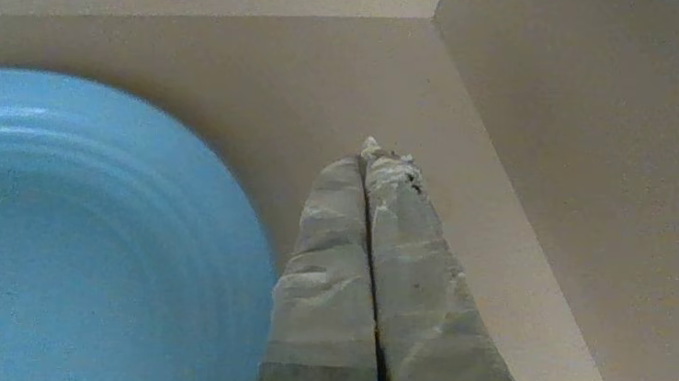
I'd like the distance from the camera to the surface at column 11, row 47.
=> The camera is 26.9 cm from the surface at column 11, row 47.
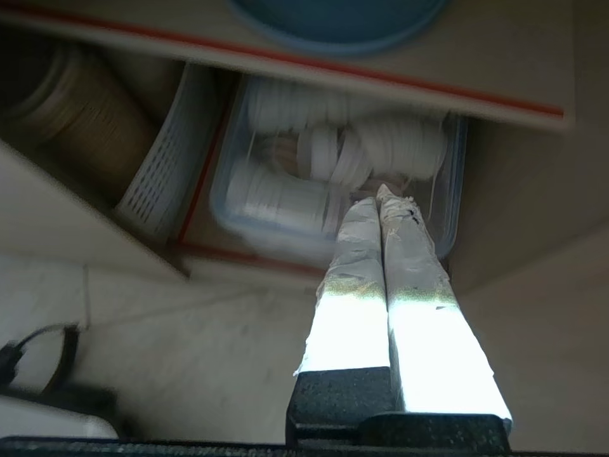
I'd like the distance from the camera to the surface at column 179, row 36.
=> The camera is 33.1 cm from the surface at column 179, row 36.
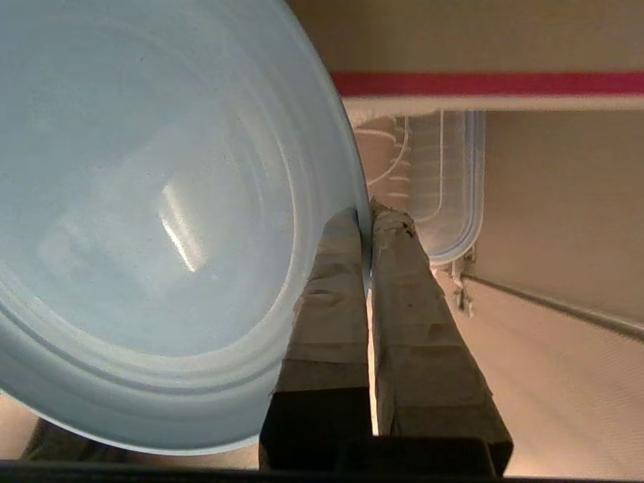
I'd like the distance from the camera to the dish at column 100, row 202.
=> The camera is 17.6 cm from the dish at column 100, row 202.
